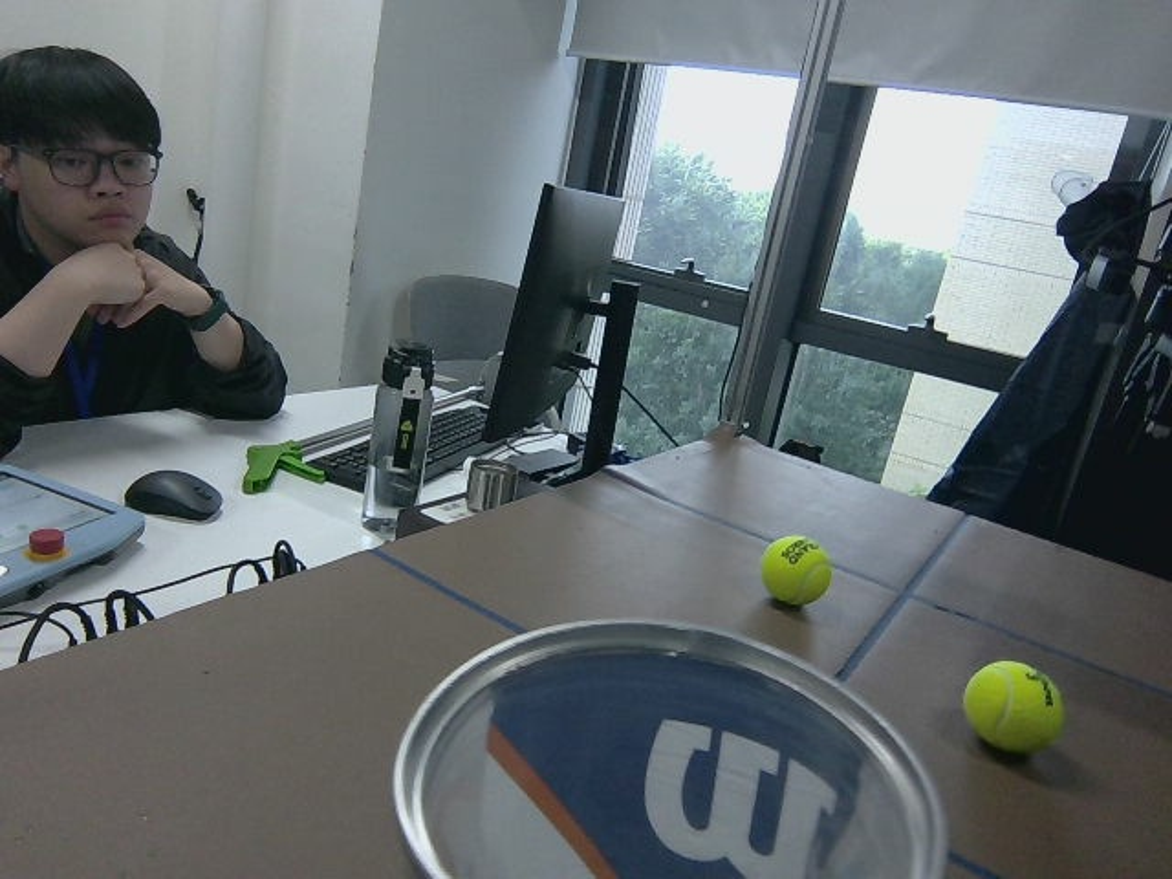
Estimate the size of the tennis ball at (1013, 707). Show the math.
Actual span ≈ 6.5 cm
Endpoints: (994, 746), (1033, 669)
Span in the image = √((1033 − 994)² + (746 − 669)²) = 86 px
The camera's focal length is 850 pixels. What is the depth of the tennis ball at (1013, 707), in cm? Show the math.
Distance from the camera = focal length × actual span / span in the image = 850 × 6.5 / 86 = 64.2 cm
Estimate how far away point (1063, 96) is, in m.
2.139
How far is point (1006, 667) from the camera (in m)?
0.652
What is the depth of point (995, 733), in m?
0.634
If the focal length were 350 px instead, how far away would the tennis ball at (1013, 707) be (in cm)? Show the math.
Distance from the camera = focal length × actual span / span in the image = 350 × 6.5 / 86 = 26.5 cm
